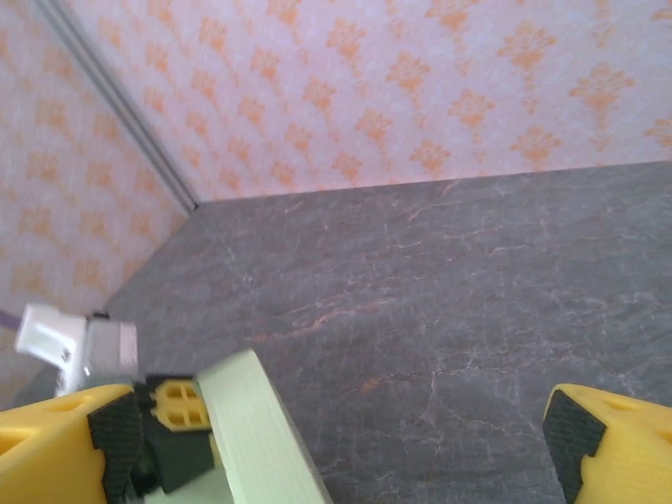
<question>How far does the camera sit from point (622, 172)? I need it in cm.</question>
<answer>around 48.1 cm</answer>
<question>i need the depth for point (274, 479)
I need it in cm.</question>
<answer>around 19.9 cm</answer>
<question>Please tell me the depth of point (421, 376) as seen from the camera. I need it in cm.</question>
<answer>around 37.7 cm</answer>
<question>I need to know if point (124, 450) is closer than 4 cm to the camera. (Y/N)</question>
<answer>N</answer>
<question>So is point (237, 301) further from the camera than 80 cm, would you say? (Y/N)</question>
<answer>N</answer>
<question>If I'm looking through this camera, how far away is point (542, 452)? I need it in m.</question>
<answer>around 0.293 m</answer>
